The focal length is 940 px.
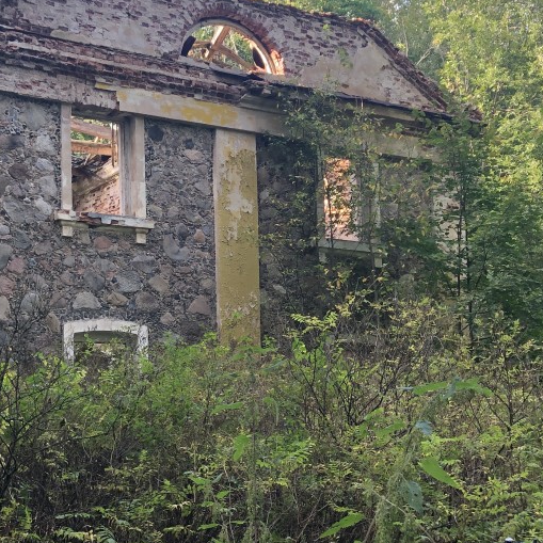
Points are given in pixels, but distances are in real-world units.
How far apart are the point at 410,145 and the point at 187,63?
4.42 metres

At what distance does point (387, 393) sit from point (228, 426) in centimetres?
142

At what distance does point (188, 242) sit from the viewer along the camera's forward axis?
14329 millimetres

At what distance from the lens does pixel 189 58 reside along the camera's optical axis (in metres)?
15.0

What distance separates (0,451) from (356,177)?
34.3 feet

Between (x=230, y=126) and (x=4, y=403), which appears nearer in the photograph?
(x=4, y=403)

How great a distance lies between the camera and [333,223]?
50.8 feet

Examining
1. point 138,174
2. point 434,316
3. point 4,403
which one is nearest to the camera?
point 4,403

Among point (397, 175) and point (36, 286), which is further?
point (397, 175)

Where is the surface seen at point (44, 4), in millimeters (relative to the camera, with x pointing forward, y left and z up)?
(13847, 3316, 3876)

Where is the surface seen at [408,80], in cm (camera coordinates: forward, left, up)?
(1769, -248, 347)

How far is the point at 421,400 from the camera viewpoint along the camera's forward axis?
7865 mm

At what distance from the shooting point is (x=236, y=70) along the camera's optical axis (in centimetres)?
1519

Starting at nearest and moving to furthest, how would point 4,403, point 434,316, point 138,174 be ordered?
point 4,403
point 434,316
point 138,174

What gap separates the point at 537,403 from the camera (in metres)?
9.32

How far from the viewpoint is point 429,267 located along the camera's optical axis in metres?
16.1

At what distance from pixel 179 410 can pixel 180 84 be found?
316 inches

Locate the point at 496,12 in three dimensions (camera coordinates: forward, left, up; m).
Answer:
(36.75, -8.41, 9.68)

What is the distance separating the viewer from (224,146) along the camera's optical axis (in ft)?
49.2

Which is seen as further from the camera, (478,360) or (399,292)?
(399,292)

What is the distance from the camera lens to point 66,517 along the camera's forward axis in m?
6.20

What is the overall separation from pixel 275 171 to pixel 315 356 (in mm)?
7750

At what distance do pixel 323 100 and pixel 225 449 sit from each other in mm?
9854
